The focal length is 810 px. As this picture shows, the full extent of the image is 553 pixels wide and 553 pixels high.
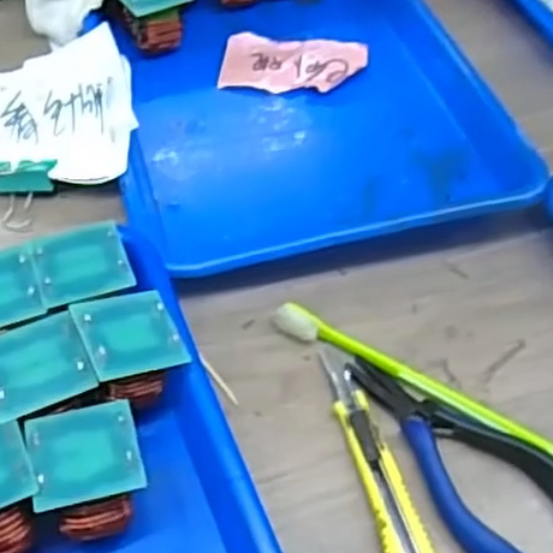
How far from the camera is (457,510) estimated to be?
390 mm

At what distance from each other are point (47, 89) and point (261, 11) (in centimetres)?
21.3

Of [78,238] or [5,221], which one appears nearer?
[78,238]

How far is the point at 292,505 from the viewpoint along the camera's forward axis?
0.395 m

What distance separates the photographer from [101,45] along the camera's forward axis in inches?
20.74

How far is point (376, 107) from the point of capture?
57.1 centimetres

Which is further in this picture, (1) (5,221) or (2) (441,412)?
(1) (5,221)

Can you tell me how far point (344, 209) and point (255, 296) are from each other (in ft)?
0.283

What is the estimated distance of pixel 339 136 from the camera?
1.827 ft

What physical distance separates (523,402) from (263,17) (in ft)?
1.199

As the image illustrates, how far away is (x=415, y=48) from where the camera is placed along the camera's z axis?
1.986 feet

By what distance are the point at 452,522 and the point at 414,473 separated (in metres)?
0.028

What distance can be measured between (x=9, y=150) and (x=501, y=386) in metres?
0.337

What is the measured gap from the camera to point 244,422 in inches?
16.49

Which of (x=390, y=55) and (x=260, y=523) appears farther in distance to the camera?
(x=390, y=55)

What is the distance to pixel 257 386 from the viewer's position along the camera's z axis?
17.05 inches

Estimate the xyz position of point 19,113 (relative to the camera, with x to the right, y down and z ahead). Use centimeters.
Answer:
(-17.0, -10.8, 52.2)

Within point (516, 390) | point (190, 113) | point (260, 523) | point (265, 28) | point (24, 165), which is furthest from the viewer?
point (265, 28)

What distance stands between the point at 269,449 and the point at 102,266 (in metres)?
0.125

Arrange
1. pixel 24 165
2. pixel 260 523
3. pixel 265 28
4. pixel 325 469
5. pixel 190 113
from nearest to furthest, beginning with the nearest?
pixel 260 523 → pixel 325 469 → pixel 24 165 → pixel 190 113 → pixel 265 28

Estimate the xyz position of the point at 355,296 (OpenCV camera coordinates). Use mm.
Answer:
(45, 11, 473)

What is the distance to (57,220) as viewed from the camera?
0.490m

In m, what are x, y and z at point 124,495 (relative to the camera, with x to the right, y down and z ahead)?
(-0.066, 0.096, 0.352)
